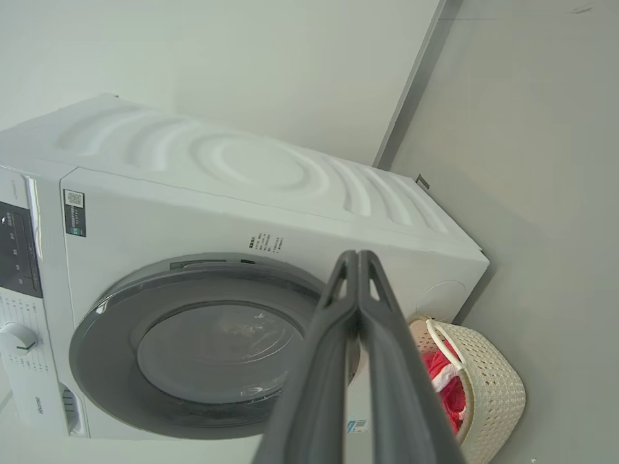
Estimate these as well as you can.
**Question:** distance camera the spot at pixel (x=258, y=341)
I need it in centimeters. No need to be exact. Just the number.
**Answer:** 56

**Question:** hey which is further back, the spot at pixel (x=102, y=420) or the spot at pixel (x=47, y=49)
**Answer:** spot at pixel (x=47, y=49)

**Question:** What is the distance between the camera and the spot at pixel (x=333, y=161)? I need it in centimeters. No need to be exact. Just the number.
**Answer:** 78

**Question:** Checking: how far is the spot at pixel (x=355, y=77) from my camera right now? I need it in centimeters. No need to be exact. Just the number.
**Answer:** 91

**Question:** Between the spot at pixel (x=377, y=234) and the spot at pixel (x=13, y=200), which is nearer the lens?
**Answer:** spot at pixel (x=13, y=200)

